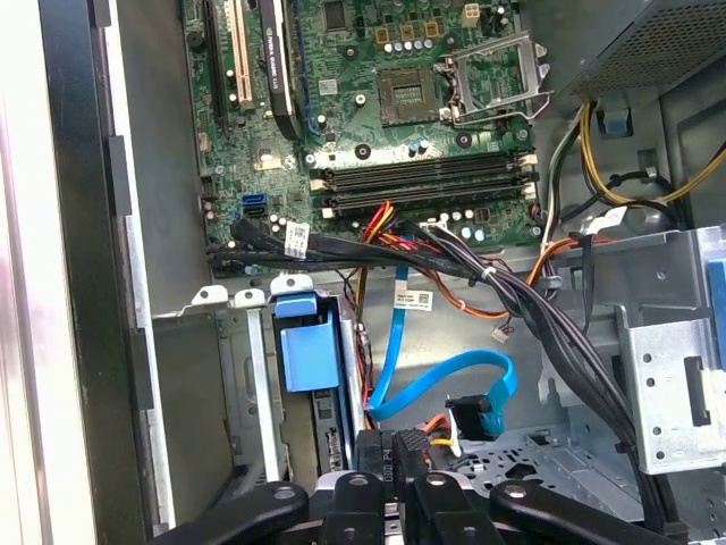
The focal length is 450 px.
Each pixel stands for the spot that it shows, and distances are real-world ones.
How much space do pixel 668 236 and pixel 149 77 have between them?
276 millimetres

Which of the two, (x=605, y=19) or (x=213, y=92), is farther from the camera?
(x=213, y=92)

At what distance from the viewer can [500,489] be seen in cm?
10.9

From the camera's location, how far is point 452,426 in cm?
19.1

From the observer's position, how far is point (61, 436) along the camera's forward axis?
343 millimetres

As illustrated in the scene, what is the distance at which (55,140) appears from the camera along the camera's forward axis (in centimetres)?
16.9

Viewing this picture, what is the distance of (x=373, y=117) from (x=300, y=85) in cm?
6.3

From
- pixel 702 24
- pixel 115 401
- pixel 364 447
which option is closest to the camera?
pixel 364 447

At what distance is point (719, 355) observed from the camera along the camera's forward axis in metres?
0.183

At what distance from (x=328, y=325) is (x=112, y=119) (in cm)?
11.8

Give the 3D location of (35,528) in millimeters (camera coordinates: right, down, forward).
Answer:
(-248, 192, 341)

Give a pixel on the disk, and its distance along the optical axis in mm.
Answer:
[306, 358], 186 mm

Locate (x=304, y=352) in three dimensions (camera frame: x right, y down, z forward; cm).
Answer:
(-2.3, 3.1, 18.6)

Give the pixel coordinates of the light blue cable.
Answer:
[454,369]

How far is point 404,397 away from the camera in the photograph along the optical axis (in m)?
0.233

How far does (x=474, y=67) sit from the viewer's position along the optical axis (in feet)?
1.087

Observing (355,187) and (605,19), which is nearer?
(605,19)

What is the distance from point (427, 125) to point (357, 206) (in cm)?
8.8

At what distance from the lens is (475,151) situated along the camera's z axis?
331 millimetres
